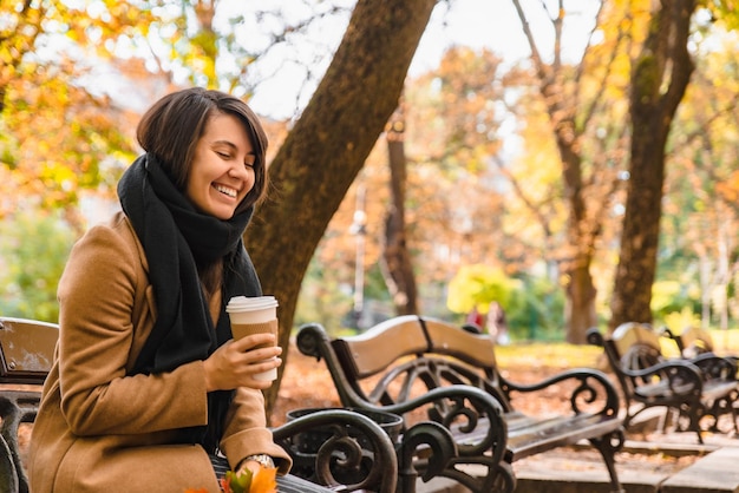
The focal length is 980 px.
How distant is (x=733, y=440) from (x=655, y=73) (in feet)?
19.9

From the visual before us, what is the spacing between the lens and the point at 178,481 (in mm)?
2295

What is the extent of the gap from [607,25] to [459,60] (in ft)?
38.5

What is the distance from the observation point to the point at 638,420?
29.0 feet

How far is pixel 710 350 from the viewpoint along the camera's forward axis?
1158cm

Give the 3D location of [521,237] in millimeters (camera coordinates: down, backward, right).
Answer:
(-362, -40250, 6202)

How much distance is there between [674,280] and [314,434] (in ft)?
156

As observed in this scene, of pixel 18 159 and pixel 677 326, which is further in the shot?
pixel 677 326

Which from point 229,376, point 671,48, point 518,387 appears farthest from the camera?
point 671,48

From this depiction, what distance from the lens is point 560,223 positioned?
32.9 metres

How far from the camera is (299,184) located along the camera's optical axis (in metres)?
5.63

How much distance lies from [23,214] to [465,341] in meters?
18.5

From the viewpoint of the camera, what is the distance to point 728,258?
34.9 metres

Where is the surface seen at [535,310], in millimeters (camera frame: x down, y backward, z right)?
(3014, -46125, 7771)

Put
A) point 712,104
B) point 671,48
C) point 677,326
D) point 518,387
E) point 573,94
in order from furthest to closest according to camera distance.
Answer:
point 677,326, point 712,104, point 573,94, point 671,48, point 518,387

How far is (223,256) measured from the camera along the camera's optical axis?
8.42 ft

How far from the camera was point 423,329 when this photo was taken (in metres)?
5.47

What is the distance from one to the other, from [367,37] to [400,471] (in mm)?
2861

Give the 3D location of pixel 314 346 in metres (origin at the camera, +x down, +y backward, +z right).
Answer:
(0.46, -4.52, -0.25)

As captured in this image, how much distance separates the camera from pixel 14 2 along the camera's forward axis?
27.8 ft

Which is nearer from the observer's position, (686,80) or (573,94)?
(686,80)

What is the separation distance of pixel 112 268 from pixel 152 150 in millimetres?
361

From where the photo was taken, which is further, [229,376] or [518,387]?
[518,387]
